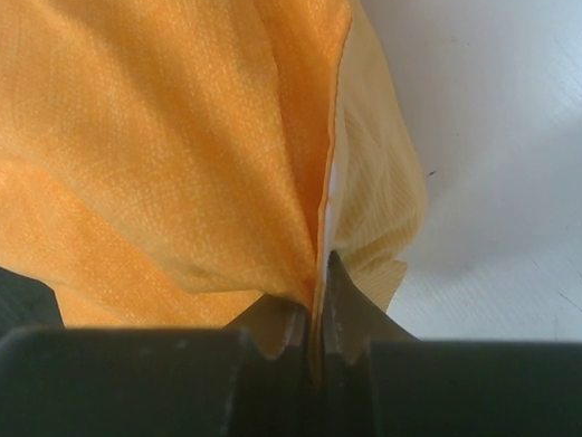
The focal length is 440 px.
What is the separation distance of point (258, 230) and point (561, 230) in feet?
0.573

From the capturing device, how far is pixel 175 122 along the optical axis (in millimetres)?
123

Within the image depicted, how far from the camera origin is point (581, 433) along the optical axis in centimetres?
2.9

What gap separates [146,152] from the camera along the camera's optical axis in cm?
12.0

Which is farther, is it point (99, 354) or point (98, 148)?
point (98, 148)

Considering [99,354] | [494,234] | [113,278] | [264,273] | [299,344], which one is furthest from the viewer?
[494,234]

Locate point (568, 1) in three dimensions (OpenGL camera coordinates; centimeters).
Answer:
(12.5, 9.8, -18.5)

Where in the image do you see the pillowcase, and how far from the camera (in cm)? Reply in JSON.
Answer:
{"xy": [129, 98], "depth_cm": 12.6}

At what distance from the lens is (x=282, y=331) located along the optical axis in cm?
7.9

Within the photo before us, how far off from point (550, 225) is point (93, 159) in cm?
20.9

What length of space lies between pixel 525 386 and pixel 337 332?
4.8cm

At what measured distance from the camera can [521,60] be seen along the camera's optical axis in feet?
0.669

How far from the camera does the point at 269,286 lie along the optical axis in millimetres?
106

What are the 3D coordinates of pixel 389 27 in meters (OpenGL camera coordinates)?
(0.057, 0.111, -0.246)

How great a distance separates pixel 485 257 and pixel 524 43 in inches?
4.51

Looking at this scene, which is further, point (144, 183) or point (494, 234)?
point (494, 234)

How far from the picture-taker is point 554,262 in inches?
8.57

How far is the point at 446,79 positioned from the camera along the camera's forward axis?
0.755ft
